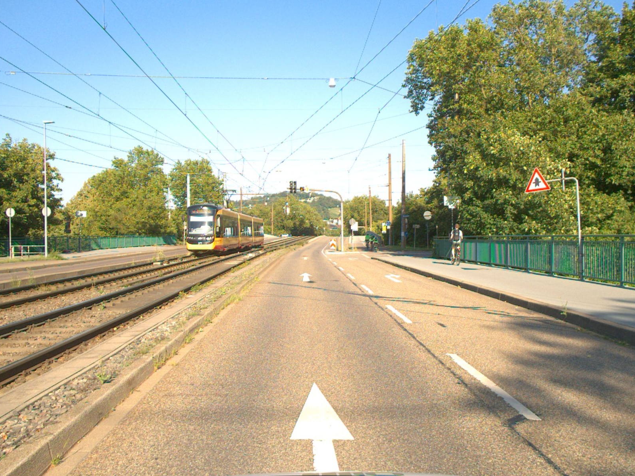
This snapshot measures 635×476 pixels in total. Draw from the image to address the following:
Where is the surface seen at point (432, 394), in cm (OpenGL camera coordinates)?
(115, -148, -638)

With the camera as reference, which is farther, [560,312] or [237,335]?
[560,312]

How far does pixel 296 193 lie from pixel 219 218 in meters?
12.9

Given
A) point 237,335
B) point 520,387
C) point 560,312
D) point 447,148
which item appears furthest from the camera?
point 447,148

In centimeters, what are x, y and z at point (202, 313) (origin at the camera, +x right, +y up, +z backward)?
(-203, -128, -1132)

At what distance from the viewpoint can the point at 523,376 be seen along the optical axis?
23.4ft

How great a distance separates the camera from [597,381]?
6.93 metres

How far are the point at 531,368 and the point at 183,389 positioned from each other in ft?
13.3

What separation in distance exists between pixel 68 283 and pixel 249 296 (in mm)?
7815

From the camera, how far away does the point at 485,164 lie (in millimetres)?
32916

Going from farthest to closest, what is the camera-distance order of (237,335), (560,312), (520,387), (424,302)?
(424,302) > (560,312) > (237,335) > (520,387)

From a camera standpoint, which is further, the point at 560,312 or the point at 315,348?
the point at 560,312

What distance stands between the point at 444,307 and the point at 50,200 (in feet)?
133

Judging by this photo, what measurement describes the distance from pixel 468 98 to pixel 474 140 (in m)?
8.62

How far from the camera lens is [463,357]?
8.20 metres

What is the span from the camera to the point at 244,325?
10.9 meters

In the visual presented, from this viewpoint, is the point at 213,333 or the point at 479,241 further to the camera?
the point at 479,241

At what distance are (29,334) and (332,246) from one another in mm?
46679

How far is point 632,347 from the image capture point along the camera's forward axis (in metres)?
9.20

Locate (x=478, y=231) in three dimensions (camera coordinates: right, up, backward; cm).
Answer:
(861, 36, -3413)

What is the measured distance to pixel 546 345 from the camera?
9240 millimetres

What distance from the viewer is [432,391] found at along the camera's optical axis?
21.1 ft

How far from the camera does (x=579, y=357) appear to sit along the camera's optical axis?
835cm
